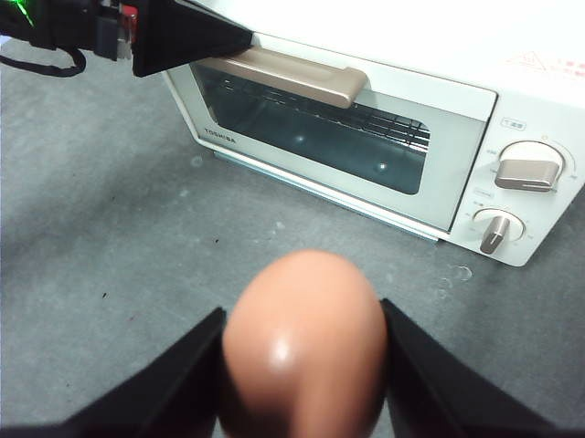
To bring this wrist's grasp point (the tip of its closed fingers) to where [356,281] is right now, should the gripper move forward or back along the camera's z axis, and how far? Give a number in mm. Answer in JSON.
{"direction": "back", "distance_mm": 26}

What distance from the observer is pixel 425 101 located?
0.264 m

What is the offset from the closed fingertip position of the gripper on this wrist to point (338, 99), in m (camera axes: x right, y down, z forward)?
(0.024, -0.105, 0.139)

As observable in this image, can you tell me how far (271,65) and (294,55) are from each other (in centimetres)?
1.8

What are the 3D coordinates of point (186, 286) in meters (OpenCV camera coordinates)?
(-0.111, 0.069, 0.408)

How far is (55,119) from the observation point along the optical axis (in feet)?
1.856

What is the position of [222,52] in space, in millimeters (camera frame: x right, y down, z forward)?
(-53, -115, 286)

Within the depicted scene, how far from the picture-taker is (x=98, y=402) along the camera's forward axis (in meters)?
0.073

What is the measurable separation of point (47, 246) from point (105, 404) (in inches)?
17.69

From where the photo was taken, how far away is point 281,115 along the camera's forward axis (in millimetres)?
497

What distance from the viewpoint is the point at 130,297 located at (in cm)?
40.8

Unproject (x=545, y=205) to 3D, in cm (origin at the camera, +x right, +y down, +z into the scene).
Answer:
(16.7, -0.8, 28.1)

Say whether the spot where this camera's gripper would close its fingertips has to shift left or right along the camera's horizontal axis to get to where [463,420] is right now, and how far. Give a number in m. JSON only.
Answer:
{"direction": "right", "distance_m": 0.025}

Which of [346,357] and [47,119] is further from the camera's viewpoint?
[47,119]

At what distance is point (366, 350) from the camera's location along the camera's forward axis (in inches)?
3.44

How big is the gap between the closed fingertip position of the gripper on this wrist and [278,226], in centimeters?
31.3

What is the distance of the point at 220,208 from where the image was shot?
45.5 centimetres

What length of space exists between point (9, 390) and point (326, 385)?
0.413 m

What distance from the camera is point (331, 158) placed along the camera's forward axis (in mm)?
454

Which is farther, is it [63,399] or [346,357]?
[63,399]

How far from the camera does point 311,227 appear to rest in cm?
42.9

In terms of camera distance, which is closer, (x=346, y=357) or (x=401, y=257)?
(x=346, y=357)

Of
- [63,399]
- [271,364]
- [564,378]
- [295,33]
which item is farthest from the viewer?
[63,399]

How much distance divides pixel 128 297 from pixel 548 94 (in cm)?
38.4

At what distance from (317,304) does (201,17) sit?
0.238 m

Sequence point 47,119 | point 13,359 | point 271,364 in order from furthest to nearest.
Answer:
point 47,119
point 13,359
point 271,364

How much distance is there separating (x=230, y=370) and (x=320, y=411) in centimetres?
2.1
